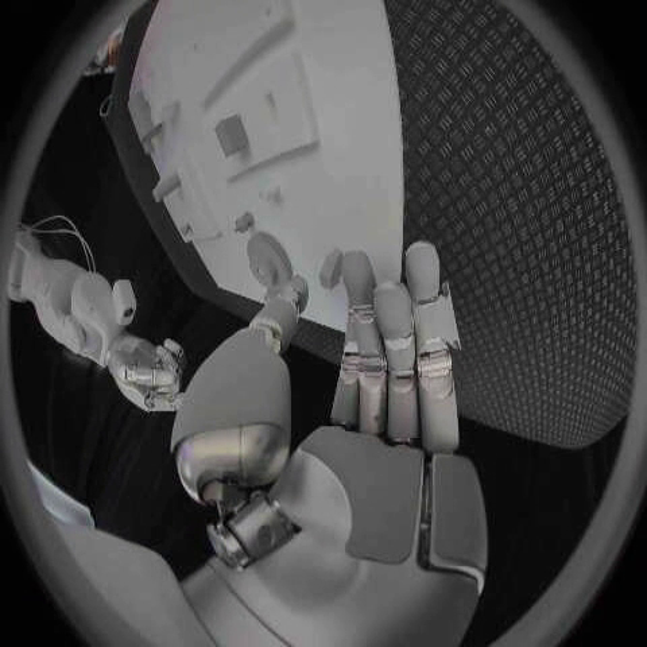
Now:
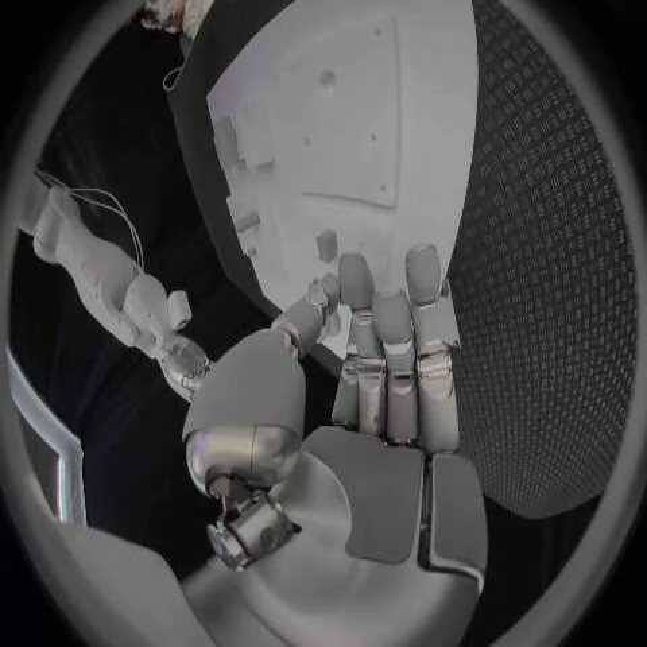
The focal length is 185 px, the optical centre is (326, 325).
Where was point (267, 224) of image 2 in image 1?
[187, 179]
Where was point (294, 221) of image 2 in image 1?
[207, 154]
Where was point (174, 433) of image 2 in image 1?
[168, 472]
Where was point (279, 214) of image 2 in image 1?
[195, 160]
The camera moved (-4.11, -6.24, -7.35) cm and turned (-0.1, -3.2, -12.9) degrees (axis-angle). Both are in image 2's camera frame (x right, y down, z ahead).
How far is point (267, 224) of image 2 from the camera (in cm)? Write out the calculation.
Same point in image 1: (187, 179)
Lens distortion: too large to triangulate
Depth ≈ 24.2 cm
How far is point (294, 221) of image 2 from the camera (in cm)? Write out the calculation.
Same point in image 1: (207, 154)
Lens distortion: too large to triangulate
Depth ≈ 21.4 cm
